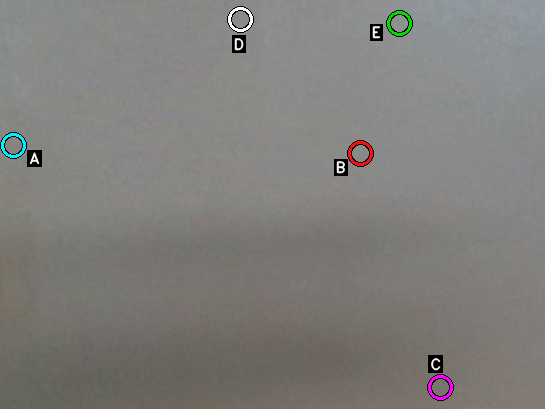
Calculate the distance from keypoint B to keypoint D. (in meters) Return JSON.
{"result_m": 0.14}
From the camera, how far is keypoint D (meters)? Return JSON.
{"result_m": 0.63}
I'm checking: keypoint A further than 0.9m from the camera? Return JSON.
{"result": false}
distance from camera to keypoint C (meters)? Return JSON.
{"result_m": 0.64}
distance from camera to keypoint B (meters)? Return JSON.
{"result_m": 0.63}
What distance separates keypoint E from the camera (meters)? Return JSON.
{"result_m": 0.60}
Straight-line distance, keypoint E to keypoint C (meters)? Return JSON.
{"result_m": 0.29}
